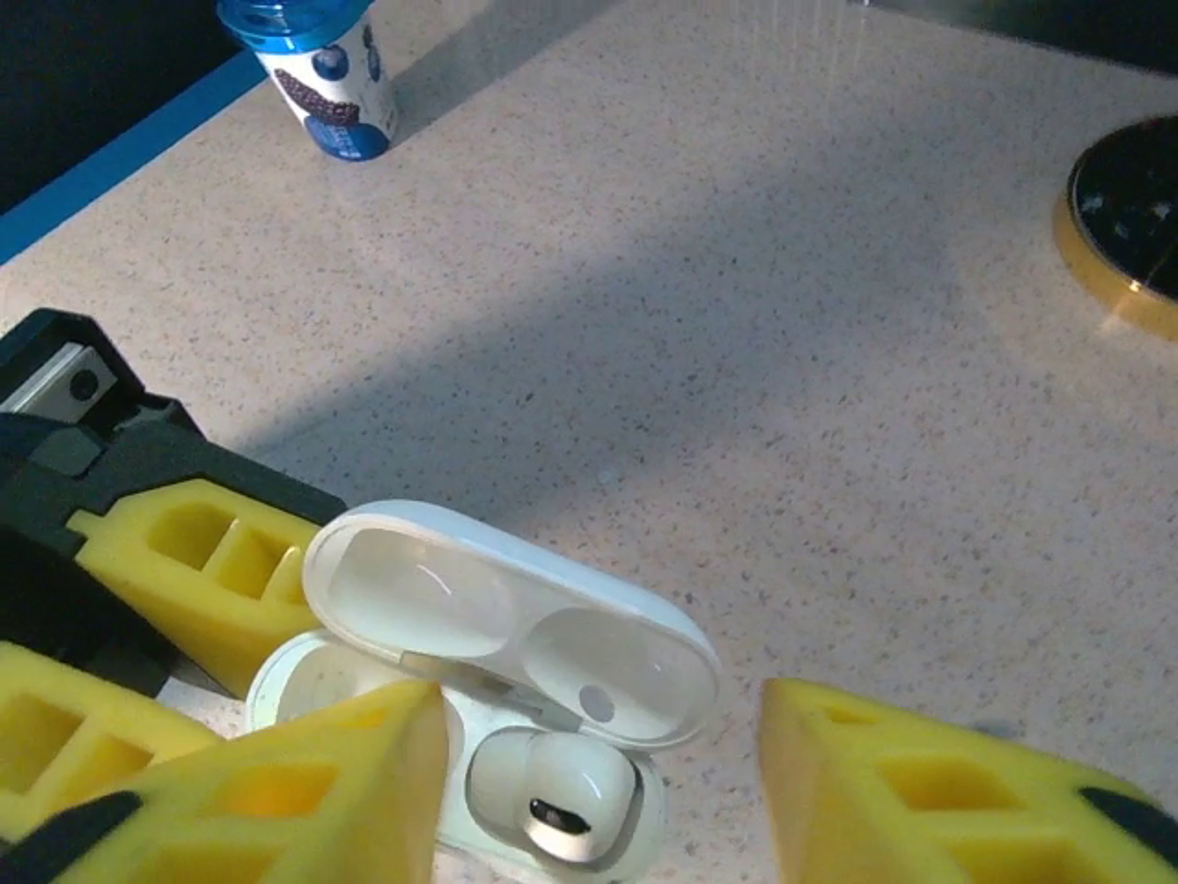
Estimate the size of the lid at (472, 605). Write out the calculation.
Real size ≈ 5.8 cm
Endpoints: (311, 541), (714, 703)
Size in the image = sqrt((714 - 311)^2 + (703 - 541)^2) = 434 px
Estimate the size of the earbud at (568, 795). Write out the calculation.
Real size ≈ 2.1 cm
Endpoints: (478, 750), (625, 823)
Size in the image = sqrt((625 - 478)^2 + (823 - 750)^2) = 164 px
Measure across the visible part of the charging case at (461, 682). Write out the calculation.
Real size ≈ 5.0 cm
Endpoints: (325, 627), (652, 761)
Size in the image = sqrt((652 - 325)^2 + (761 - 627)^2) = 353 px
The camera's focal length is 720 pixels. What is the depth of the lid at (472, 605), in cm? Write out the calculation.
Distance = focal length * real size / size in the image = 720 * 5.8 / 434 = 9.6 cm
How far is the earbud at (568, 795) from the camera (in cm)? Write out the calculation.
Distance = focal length * real size / size in the image = 720 * 2.1 / 164 = 9.2 cm
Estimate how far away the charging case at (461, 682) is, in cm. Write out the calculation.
Distance = focal length * real size / size in the image = 720 * 5.0 / 353 = 10.2 cm
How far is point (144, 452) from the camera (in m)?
0.115
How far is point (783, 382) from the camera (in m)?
0.364
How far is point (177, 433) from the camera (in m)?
0.118
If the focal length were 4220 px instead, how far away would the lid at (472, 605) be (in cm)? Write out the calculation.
Distance = focal length * real size / size in the image = 4220 * 5.8 / 434 = 56.4 cm
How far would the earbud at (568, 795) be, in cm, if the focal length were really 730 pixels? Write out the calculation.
Distance = focal length * real size / size in the image = 730 * 2.1 / 164 = 9.3 cm
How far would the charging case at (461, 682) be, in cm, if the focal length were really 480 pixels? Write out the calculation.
Distance = focal length * real size / size in the image = 480 * 5.0 / 353 = 6.8 cm
